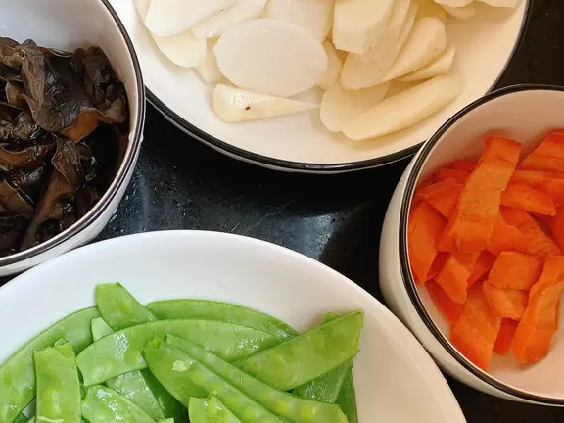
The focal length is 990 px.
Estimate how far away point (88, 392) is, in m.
0.345
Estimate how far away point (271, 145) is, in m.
0.378
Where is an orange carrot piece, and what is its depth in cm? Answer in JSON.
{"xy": [484, 194], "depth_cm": 35.3}
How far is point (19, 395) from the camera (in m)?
0.347
